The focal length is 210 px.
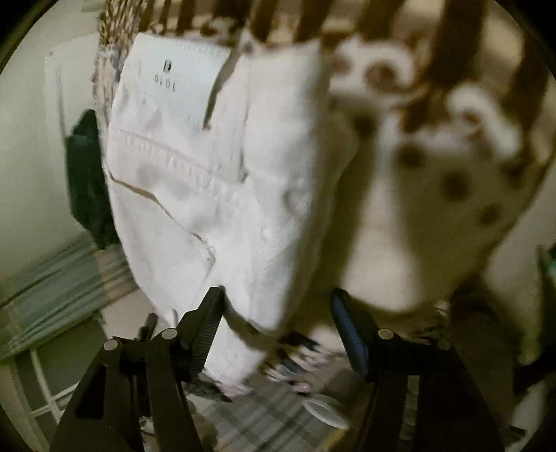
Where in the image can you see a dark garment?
(87,177)

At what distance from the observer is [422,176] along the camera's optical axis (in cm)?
6.1

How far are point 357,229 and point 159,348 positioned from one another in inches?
3.65

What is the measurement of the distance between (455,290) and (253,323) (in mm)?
101

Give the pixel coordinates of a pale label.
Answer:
(173, 80)

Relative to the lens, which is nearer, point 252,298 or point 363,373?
point 363,373

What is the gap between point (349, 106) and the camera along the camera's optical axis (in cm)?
6.6

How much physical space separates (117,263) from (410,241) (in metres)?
2.676

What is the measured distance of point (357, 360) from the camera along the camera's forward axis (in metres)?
0.067

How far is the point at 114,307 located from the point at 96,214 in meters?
1.054

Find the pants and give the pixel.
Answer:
(215,181)

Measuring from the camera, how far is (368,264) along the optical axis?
89 mm

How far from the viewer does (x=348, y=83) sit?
6.1 centimetres

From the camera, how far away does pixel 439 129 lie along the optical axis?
0.049 m

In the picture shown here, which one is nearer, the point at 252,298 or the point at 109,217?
the point at 252,298

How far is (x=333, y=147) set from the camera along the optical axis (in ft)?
0.212

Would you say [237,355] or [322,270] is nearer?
[322,270]

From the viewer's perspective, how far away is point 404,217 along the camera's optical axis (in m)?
0.071

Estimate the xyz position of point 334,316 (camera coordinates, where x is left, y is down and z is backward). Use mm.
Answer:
(-28, 39, -95)

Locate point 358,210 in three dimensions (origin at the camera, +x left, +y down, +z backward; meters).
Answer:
(-0.033, -0.011, -0.082)
